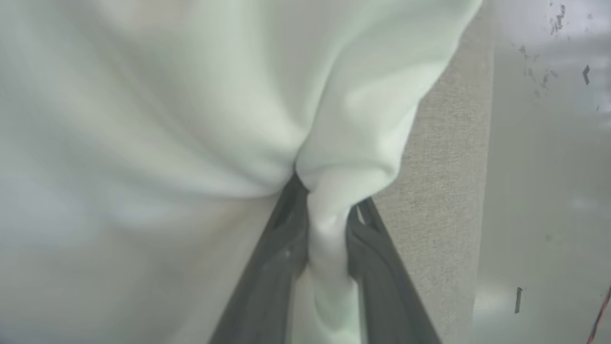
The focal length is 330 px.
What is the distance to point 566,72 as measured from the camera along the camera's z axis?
2.841ft

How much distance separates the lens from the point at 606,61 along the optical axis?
0.97 metres

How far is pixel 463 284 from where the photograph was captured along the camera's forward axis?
224 mm

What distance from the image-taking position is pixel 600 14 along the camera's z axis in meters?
0.94

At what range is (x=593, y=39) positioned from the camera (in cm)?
92.5
